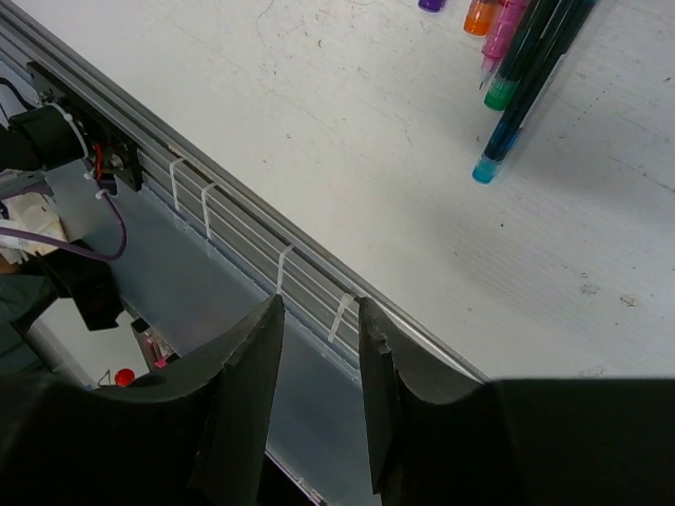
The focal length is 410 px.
**Question:** How far apart are the jaw tips and the cap located at (498, 99)?
**Answer:** Something like 10.7 cm.

**Question:** What's the forward offset of the blue pen located at (563, 28) from the fingertips along the tool axis?
**Answer:** Roughly 6.4 cm ahead of the tips.

**Question:** How far would my fingertips travel in a straight line to get to the pink pen located at (498, 41)?
**Answer:** It measures 11.7 cm.

**Question:** You're trying to reach the blue pen located at (563, 28). Move left or right?
**Answer:** Should be right.

